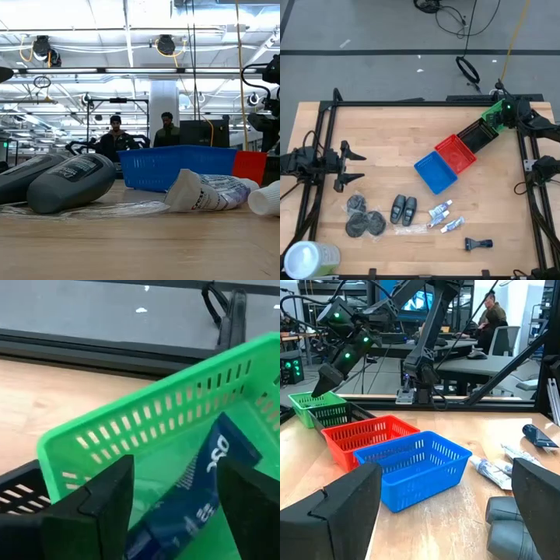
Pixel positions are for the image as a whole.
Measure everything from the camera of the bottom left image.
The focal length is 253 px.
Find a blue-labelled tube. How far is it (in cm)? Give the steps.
Pixel: (199, 478)
Edge pixels: (174, 485), (210, 516)
Size in pixels = sqrt((210 - 174)^2 + (516 - 485)^2) = 48 px
Physical size: about 2.7 cm
Depth = focal length * physical size / size in pixels = 253 * 2.7 / 48 = 14.2 cm
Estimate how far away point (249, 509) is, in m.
0.077
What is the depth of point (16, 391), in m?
0.218
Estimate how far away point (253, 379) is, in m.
0.175
